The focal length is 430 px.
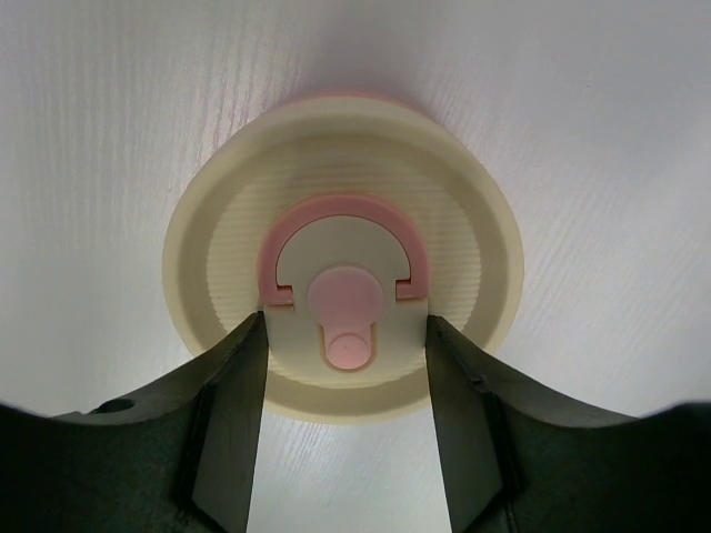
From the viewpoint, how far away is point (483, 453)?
0.08m

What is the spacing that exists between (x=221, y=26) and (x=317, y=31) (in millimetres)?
35

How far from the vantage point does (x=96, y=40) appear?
0.16 meters

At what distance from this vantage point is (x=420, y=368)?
16.0 cm

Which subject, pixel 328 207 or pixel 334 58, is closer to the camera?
pixel 328 207

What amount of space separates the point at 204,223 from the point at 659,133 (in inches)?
7.34

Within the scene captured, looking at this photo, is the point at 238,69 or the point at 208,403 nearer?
the point at 208,403

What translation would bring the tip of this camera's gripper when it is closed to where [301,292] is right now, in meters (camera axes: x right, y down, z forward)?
(-0.015, -0.012, -0.015)

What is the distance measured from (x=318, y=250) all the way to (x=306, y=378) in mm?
48

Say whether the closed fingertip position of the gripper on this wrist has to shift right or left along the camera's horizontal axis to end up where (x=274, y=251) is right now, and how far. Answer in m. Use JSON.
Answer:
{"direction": "left", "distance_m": 0.023}

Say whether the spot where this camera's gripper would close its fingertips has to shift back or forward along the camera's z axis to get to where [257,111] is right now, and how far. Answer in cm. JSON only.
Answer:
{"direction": "forward", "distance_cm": 2.4}

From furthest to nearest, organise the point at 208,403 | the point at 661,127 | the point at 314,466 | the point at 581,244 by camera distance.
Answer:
the point at 314,466 > the point at 581,244 > the point at 661,127 > the point at 208,403

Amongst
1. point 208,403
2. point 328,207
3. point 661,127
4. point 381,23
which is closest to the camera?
point 208,403

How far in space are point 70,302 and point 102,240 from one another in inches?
1.67

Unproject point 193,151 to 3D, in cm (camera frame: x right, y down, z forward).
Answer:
(-6.8, -5.0, 18.0)

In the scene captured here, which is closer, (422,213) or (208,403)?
(208,403)

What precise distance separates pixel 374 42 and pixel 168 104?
0.279ft

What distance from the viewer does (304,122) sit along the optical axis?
122 millimetres

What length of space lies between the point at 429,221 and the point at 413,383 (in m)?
0.06

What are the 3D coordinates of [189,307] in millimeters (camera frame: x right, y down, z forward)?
(-57, 12, 147)

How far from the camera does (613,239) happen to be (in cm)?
20.4

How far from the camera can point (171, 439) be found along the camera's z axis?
62 millimetres

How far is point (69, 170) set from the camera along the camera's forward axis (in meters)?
0.18

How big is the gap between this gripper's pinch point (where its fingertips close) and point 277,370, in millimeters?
33

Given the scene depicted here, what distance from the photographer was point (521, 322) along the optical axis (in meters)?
0.23

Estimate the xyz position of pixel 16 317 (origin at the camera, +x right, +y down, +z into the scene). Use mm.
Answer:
(-173, 24, 218)

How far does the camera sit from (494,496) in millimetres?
75
